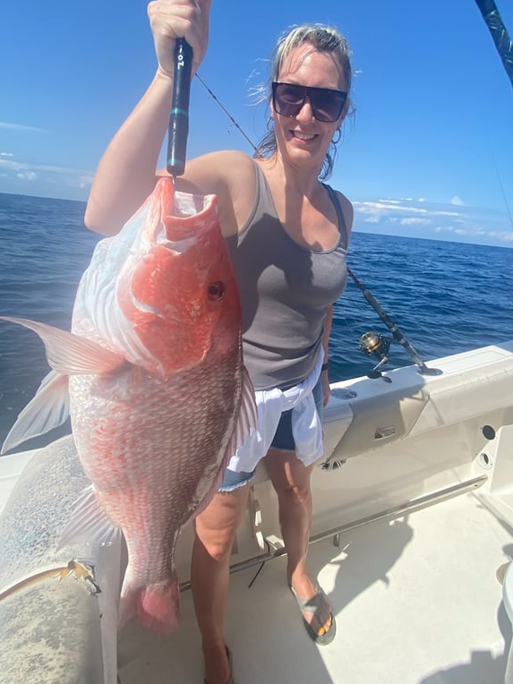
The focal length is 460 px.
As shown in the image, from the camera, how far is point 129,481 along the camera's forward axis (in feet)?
4.10

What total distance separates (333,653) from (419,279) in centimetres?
1746

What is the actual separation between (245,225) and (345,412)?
1397 mm

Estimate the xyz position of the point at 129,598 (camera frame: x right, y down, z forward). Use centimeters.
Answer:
(-38, 77, 144)

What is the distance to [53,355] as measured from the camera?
109 centimetres

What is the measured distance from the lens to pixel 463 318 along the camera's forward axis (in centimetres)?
1161

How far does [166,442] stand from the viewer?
1223 mm

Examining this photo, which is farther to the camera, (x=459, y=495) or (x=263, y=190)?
(x=459, y=495)

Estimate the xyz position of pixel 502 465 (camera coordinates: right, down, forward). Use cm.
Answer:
(185, 92, 339)

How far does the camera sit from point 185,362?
1195 mm

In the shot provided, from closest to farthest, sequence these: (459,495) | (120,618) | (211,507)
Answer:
(120,618), (211,507), (459,495)

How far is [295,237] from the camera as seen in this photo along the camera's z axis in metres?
1.58

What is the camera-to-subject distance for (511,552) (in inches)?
117

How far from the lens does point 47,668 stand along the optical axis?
115 centimetres

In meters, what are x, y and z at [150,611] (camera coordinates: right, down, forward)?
(-0.32, 0.82, 1.44)

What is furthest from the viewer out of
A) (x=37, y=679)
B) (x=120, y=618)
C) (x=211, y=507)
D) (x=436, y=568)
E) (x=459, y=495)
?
(x=459, y=495)

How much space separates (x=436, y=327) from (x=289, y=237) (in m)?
9.67

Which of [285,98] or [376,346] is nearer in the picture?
[285,98]

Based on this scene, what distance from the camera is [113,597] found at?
5.25 feet

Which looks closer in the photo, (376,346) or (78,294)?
(78,294)

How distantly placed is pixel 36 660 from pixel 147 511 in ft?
1.32

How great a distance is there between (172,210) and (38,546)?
117 cm

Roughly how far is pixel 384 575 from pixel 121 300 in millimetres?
2490
